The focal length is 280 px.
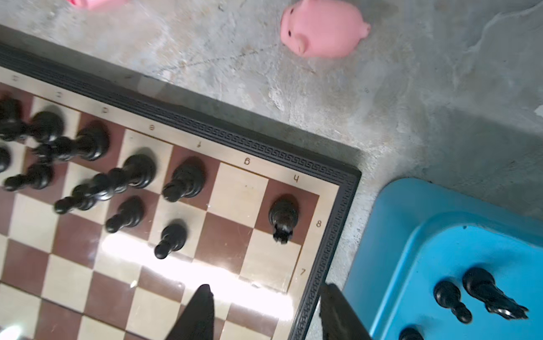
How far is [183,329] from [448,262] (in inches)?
6.99

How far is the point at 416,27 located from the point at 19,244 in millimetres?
287

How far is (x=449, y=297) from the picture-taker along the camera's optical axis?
7.31 inches

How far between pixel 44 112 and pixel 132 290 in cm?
11.9

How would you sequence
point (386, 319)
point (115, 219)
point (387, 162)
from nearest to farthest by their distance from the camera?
point (386, 319)
point (115, 219)
point (387, 162)

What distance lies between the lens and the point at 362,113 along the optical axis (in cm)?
17.7

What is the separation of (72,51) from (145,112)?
0.233 ft

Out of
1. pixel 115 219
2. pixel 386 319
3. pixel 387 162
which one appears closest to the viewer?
pixel 386 319

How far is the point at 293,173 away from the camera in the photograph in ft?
0.562

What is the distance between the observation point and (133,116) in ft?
0.555

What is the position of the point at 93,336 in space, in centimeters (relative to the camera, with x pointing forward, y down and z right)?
(20.2, 10.5, -12.1)

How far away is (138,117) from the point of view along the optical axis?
6.67 inches

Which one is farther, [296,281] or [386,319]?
[296,281]

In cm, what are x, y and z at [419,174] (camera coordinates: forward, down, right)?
(18.3, 0.2, 9.4)

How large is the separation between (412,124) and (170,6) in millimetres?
168

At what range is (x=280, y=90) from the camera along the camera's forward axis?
6.95 inches

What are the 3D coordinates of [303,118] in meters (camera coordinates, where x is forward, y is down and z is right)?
(0.180, -0.031, 0.020)

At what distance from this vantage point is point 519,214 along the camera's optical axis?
185mm

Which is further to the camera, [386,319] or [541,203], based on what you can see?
[541,203]

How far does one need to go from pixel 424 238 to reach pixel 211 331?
0.096 meters

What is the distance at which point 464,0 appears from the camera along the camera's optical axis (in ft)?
0.525

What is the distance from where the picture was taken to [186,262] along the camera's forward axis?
7.34 inches
